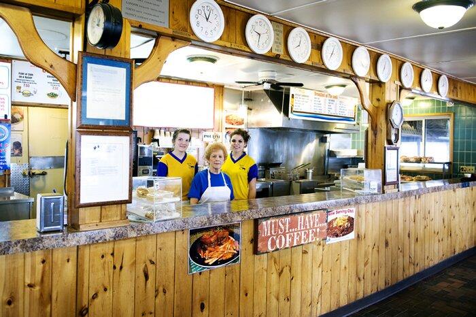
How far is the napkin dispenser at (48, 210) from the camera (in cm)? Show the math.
Edge pixels: (50, 193), (50, 231)
Physical size ≈ 21.8 cm
Apparent size = 231 - 193 = 38 px
Focal length ≈ 400 px
Distance from the camera = focal length · physical size / apparent size = 400 · 21.8 / 38 = 229.5 cm
